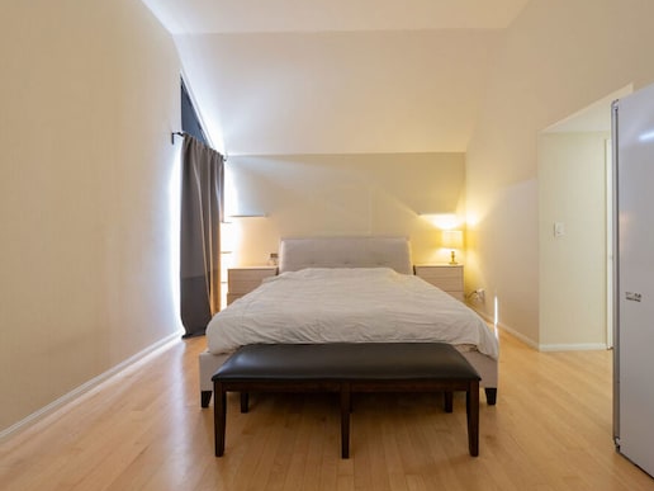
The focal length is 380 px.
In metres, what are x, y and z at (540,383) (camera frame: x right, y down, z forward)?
(1.49, 0.96, 2.56)

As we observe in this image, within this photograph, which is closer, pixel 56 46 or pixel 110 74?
pixel 56 46

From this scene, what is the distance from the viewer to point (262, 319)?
2364 mm

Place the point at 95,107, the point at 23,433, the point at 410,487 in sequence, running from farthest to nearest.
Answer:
1. the point at 95,107
2. the point at 23,433
3. the point at 410,487

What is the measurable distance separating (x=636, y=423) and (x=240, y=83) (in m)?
4.45

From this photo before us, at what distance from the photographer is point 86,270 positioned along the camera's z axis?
2628 millimetres

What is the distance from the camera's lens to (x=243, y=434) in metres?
2.05

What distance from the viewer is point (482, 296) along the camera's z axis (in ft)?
14.6

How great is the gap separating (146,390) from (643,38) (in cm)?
384

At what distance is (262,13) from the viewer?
3.34m

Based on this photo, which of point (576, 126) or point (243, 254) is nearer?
point (576, 126)

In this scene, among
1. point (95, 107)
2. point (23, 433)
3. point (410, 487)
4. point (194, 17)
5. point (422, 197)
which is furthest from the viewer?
point (422, 197)

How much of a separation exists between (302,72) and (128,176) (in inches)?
86.5

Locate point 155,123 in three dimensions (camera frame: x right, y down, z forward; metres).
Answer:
(-1.57, -1.12, 3.52)

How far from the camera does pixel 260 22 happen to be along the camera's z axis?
3501mm

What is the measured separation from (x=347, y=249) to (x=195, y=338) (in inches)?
80.5

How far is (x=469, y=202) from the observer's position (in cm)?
489

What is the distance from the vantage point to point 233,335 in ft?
7.73

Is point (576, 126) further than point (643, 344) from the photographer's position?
Yes

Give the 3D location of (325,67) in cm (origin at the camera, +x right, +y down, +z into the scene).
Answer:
(-1, -197, 413)

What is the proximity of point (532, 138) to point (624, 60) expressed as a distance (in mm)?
1042

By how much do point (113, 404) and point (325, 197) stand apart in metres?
3.34

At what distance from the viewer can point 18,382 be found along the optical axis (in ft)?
7.01
